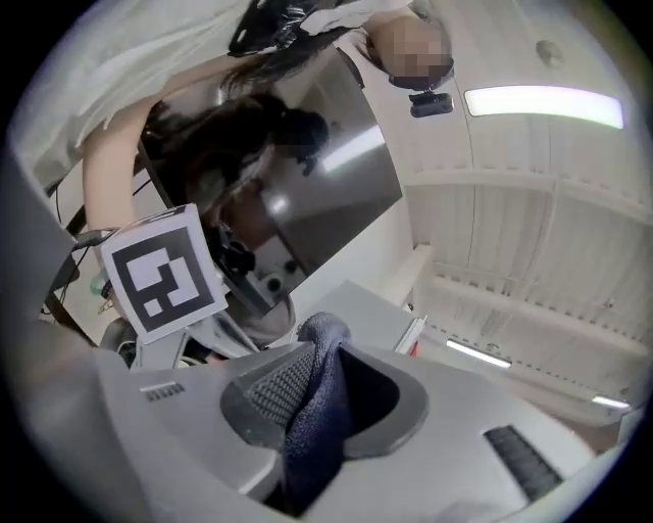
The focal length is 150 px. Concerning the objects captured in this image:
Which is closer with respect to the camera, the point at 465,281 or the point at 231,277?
the point at 231,277

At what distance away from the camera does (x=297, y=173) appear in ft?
1.088

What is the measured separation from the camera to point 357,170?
435 mm

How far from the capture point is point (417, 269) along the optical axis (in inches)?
63.64

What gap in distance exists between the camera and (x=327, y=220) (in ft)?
1.343

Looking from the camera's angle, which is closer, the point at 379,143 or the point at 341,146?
the point at 341,146

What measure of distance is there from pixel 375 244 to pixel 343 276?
438mm

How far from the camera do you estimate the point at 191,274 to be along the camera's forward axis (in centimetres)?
7.1

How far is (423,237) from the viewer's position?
1855 mm

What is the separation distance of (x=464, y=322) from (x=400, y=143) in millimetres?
2885

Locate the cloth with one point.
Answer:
(318, 403)

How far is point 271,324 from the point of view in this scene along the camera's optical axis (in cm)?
50.1

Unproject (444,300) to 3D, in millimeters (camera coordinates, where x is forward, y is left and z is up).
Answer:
(2179, -1955, -625)

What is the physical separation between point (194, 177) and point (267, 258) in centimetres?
22.7

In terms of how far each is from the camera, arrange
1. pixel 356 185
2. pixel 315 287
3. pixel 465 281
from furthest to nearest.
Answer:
pixel 465 281 > pixel 315 287 > pixel 356 185

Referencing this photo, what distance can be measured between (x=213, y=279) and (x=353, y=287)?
3.013 ft

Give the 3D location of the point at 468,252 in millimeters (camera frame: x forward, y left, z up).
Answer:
(1471, -1705, 128)

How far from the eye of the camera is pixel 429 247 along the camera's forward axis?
180.1 cm
